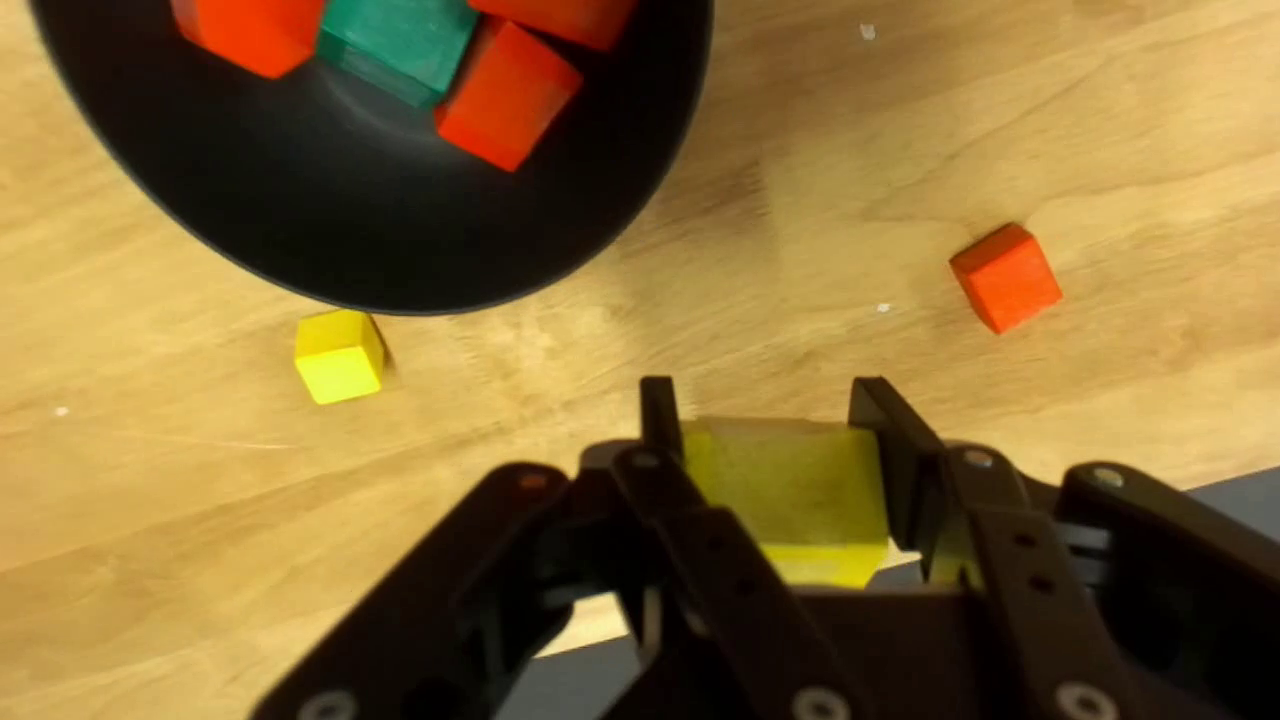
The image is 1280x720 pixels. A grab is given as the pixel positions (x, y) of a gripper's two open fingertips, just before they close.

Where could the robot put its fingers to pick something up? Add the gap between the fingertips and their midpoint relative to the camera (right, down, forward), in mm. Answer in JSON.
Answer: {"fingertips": [[941, 309], [1060, 239]], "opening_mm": 51, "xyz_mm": [143, -36, 293]}

